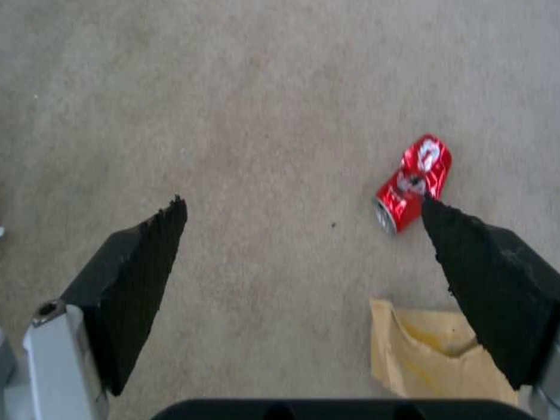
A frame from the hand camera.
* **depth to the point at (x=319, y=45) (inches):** 23.1
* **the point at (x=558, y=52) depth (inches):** 21.7
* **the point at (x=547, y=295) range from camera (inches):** 2.8
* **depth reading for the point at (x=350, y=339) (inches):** 16.0
